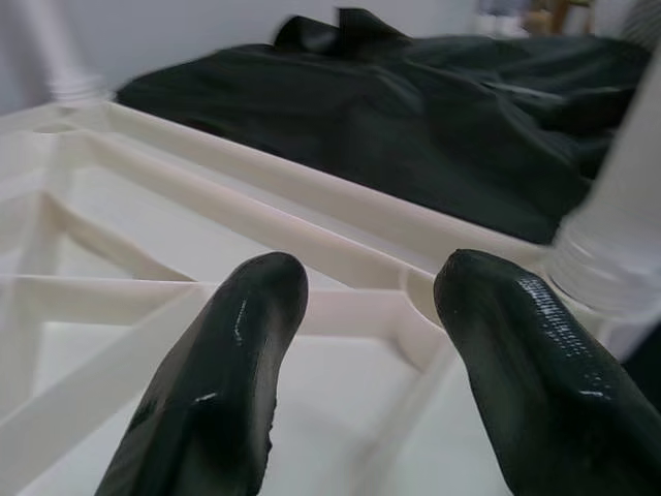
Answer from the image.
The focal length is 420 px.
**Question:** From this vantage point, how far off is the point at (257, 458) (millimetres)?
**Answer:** about 65 mm

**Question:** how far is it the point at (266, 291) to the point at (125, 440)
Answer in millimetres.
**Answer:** about 31 mm

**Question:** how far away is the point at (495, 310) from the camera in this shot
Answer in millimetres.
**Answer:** about 71 mm

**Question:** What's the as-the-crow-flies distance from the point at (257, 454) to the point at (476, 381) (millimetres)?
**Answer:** about 42 mm

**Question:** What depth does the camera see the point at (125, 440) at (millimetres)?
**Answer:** about 60 mm

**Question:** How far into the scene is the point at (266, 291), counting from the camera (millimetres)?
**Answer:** about 77 mm

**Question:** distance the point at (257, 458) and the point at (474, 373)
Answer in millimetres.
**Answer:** about 42 mm

